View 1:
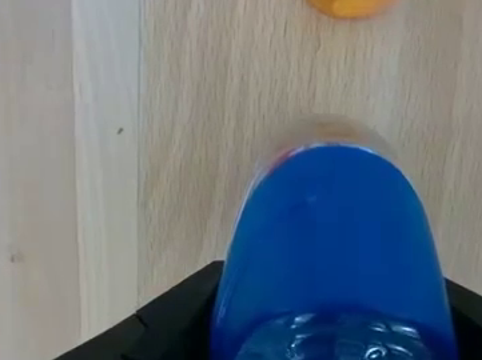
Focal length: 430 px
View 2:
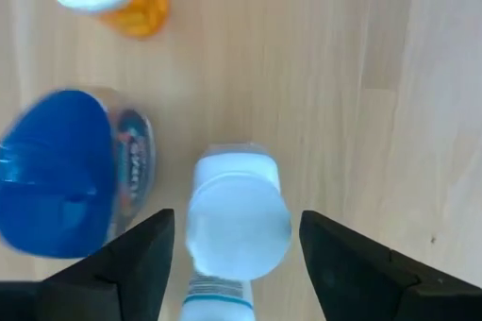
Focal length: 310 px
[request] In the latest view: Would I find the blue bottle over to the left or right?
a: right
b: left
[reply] b
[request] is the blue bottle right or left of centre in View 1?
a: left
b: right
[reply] b
